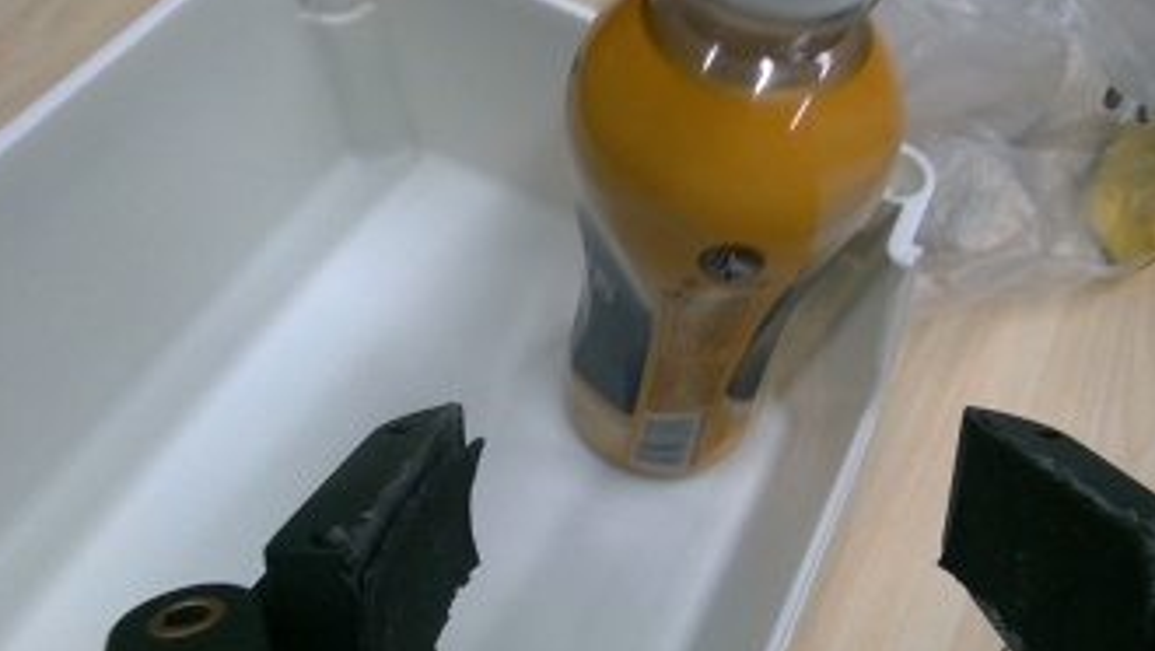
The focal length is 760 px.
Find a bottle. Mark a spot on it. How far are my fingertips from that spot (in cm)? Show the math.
Where the fingertips would meet: at (712, 453), depth ≈ 11.2 cm
Bottle: at (733, 103), depth ≈ 11.3 cm
Ahead = object depth - fingertip depth = 11.3 - 11.2 = 0.1 cm
Right of the fingertips ≈ 0.3 cm
Down from the fingertips ≈ -5.2 cm
Straight-line distance = sqrt(ahead^2 + right^2 + down^2) = sqrt(0.1^2 + 0.3^2 + (-5.2)^2) = 5.2 cm
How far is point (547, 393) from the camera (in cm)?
23.8
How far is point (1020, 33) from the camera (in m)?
0.218
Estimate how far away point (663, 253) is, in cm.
13.2
